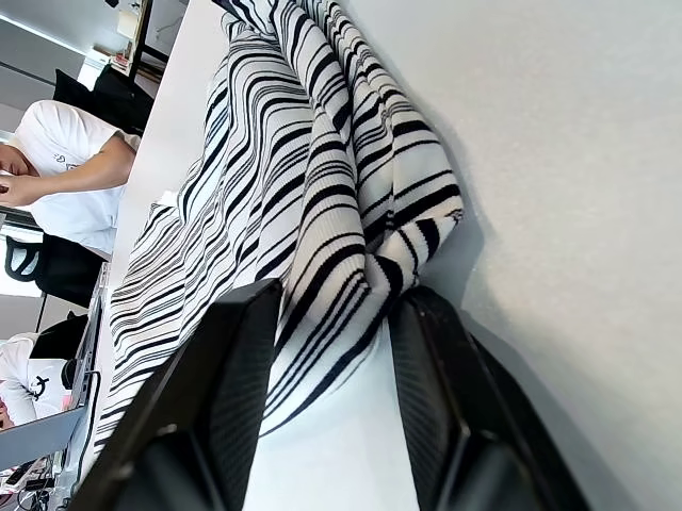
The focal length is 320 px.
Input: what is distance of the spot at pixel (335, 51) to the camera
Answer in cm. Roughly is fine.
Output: 14
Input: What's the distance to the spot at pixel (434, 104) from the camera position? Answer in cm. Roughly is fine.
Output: 10
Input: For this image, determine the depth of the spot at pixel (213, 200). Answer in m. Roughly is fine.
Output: 0.22
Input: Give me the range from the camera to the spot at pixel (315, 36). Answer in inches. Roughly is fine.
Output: 6
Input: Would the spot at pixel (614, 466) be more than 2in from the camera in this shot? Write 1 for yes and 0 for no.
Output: 1
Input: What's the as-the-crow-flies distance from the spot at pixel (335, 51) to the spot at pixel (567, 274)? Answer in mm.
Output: 133
